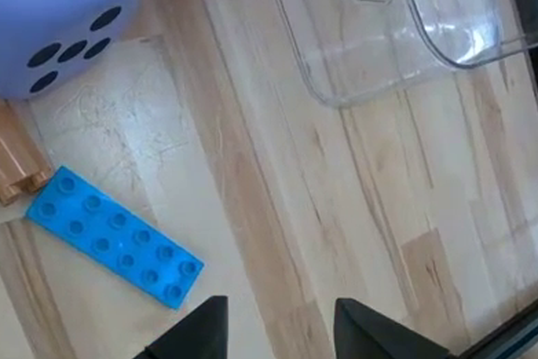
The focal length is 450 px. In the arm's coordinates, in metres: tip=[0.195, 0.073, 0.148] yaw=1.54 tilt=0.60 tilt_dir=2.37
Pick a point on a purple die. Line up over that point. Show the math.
Purple die: pixel (25, 36)
Spot straight below the gripper: (144, 289)
Error right in the picture ≈ -0.062 m
Error up in the picture ≈ 0.100 m
Picture right, in the arm's axes = (cos(yaw), sin(yaw)) = (cos(1.54), sin(1.54)) = (0.031, 1.000)
Picture up, in the arm's axes = (-sin(yaw), cos(yaw)) = (-1.000, 0.031)
Move = error right × picture right + error up × picture up = -0.062 × (0.031, 1.000) + 0.100 × (-1.000, 0.031) = (-0.102, -0.059) m
New position = tip + move = (0.195, 0.073) + (-0.102, -0.059) = (0.093, 0.014) m
Length of the move = √((-0.102)² + (-0.059)²) = 0.118 m
Lined up to begin with (within 0.02 m)? 0.118 ≥ 0.02, so no
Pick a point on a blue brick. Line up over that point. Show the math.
Blue brick: pixel (73, 209)
Spot straight below the gripper: (144, 289)
Error right in the picture ≈ -0.038 m
Error up in the picture ≈ 0.042 m
Picture right, in the arm's axes = (cos(yaw), sin(yaw)) = (cos(1.54), sin(1.54)) = (0.031, 1.000)
Picture up, in the arm's axes = (-sin(yaw), cos(yaw)) = (-1.000, 0.031)
Move = error right × picture right + error up × picture up = -0.038 × (0.031, 1.000) + 0.042 × (-1.000, 0.031) = (-0.043, -0.037) m
New position = tip + move = (0.195, 0.073) + (-0.043, -0.037) = (0.152, 0.036) m
Length of the move = √((-0.043)² + (-0.037)²) = 0.057 m
Lined up to begin with (within 0.02 m)? 0.057 ≥ 0.02, so no
